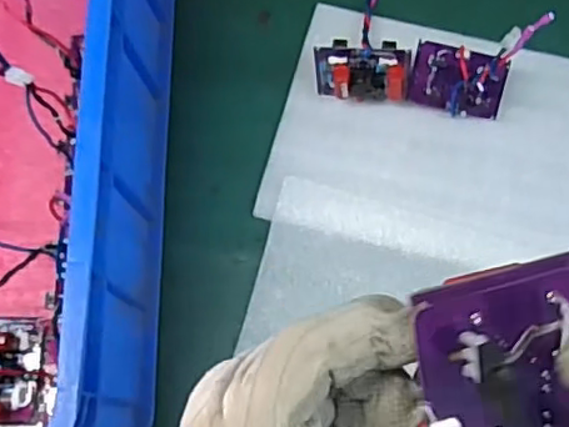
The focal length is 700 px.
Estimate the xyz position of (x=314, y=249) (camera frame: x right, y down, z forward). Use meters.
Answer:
(0.033, 0.036, 0.709)

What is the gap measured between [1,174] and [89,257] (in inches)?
11.57

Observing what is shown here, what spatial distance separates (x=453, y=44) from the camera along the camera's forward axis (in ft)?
2.377

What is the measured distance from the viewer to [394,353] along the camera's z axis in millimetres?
195

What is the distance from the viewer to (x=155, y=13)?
0.787 meters

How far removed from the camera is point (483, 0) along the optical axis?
2.616 ft

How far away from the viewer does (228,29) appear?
2.706 ft

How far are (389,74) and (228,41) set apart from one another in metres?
0.205

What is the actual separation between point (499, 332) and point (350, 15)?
25.44 inches

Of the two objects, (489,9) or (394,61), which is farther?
(489,9)

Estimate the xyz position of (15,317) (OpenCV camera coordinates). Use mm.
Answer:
(-251, 101, 711)

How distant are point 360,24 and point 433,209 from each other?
0.754 feet

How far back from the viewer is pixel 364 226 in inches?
27.80

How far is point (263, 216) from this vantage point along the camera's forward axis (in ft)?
2.397

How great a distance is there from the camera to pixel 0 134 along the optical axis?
0.786 m

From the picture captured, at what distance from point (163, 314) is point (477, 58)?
0.409 metres

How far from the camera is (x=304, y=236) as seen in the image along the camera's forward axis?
0.711 metres

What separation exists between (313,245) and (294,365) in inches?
20.50

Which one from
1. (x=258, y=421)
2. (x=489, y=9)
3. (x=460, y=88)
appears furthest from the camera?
(x=489, y=9)

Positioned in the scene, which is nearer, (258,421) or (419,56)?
(258,421)

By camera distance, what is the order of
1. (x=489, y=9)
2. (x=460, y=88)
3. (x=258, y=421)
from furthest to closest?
1. (x=489, y=9)
2. (x=460, y=88)
3. (x=258, y=421)

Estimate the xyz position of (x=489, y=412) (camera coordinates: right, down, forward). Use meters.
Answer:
(0.064, 0.062, 0.209)

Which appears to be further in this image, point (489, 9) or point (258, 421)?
point (489, 9)
